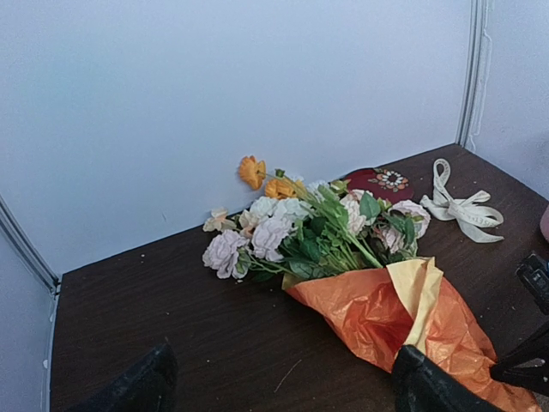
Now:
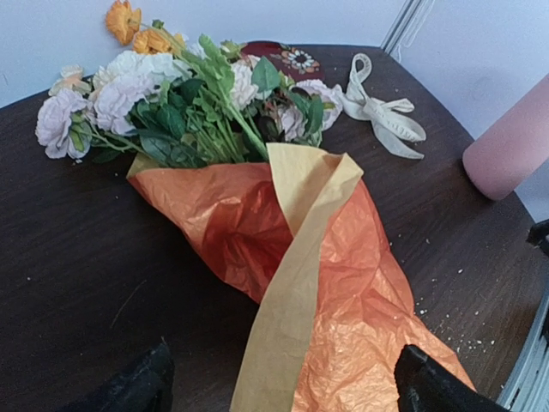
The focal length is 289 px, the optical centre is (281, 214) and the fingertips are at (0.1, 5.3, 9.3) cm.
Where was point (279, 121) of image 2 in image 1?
[384, 240]
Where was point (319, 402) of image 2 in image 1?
out of view
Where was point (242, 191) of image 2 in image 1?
[368, 291]
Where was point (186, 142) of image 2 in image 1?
[321, 264]
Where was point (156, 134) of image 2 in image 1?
[300, 260]
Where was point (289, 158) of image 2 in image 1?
[401, 271]
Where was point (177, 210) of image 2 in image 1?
[326, 306]
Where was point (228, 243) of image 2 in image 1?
[360, 328]
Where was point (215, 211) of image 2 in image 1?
[351, 306]
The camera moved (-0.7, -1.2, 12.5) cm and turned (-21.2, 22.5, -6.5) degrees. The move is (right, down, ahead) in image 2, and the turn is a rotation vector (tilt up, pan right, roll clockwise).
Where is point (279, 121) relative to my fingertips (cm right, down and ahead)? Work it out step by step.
Same point in image 1: (384, 240)
Lens distortion: too large to triangulate
Depth ≈ 30.6 cm
Right of the camera ≈ -0.3 cm
Down from the camera ≈ -10.2 cm
Offset = (right, down, depth) - fingertips = (-0.3, -10.2, 30.6) - (0.1, 5.3, 9.3) = (-0.4, -15.5, 21.3) cm
Between the fingers? no
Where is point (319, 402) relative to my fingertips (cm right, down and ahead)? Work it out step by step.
Same point in image 1: out of view, so can't triangulate
Depth ≈ 14.7 cm
Right of the camera ≈ 2.3 cm
Down from the camera ≈ 11.2 cm
Offset = (right, down, depth) - fingertips = (2.3, 11.2, 14.7) - (0.1, 5.3, 9.3) = (2.2, 5.9, 5.4) cm
Between the fingers? no
